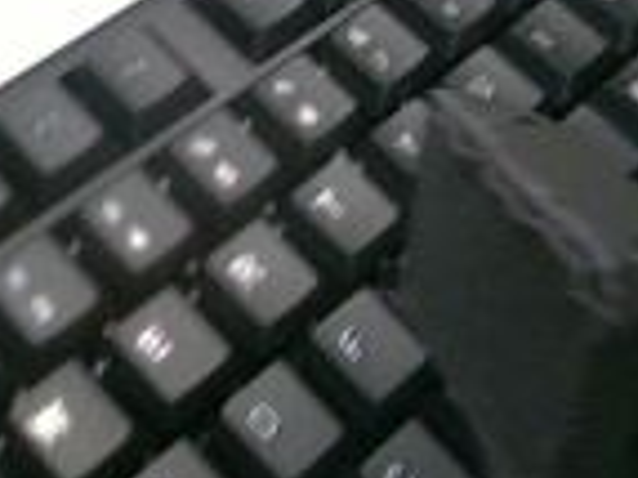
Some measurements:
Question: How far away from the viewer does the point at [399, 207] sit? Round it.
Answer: 6 in

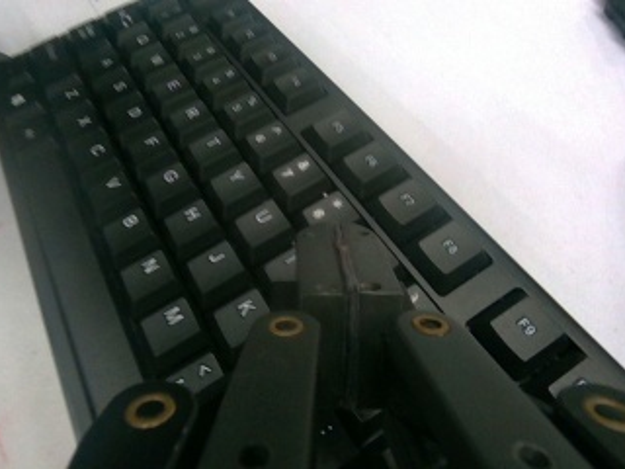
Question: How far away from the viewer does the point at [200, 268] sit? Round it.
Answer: 5 in

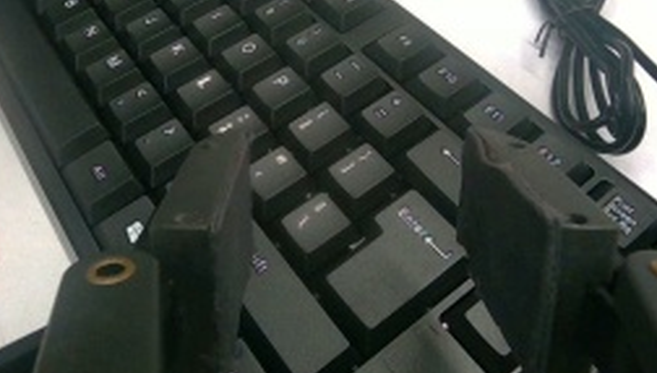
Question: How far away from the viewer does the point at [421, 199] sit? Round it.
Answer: 6 in

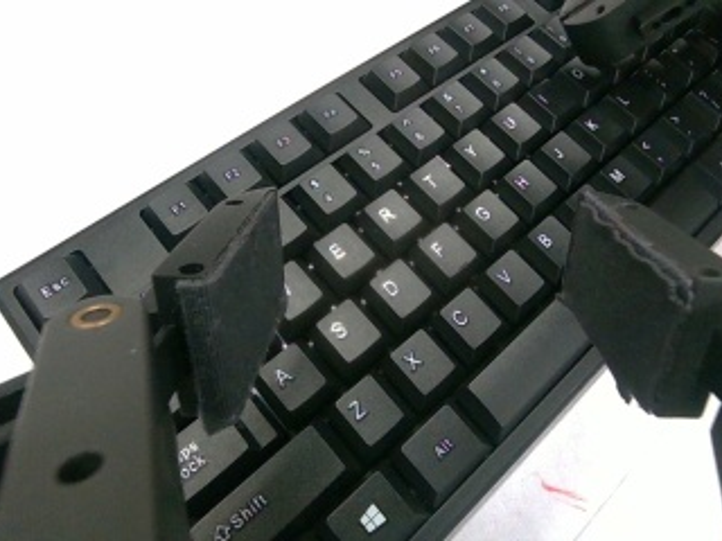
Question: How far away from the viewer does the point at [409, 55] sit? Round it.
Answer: 7 in

